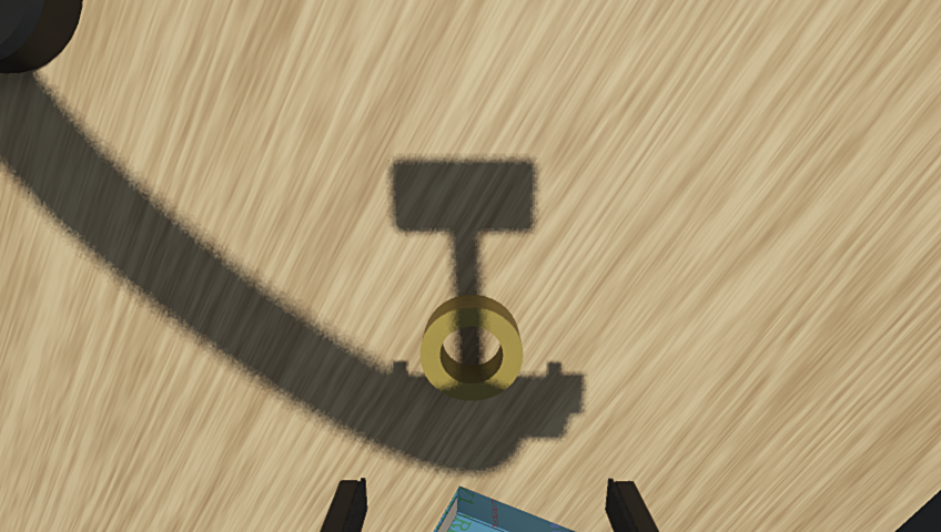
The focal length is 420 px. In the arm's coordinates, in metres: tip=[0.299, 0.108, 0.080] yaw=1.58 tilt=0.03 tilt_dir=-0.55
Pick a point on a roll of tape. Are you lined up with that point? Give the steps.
Roll of tape: at (465, 375)
Spot straight below the gripper: (481, 341)
Offset right in the picture: about -0.009 m
Offset up in the picture: about -0.014 m
Picture right, in the arm's axes = (cos(yaw), sin(yaw)) = (cos(1.58), sin(1.58)) = (-0.009, 1.000)
Picture up, in the arm's axes = (-sin(yaw), cos(yaw)) = (-1.000, -0.009)
Move = offset right * picture right + offset up * picture up = -0.009 * (-0.009, 1.000) + (-0.014) * (-1.000, -0.009) = (0.014, -0.009) m
Target = tip + move = (0.299, 0.108) + (0.014, -0.009) = (0.313, 0.099) m
Length of the move = sqrt(0.014^2 + (-0.009)^2) = 0.017 m
Lined up (within 0.02 m)? 0.017 < 0.02, so yes
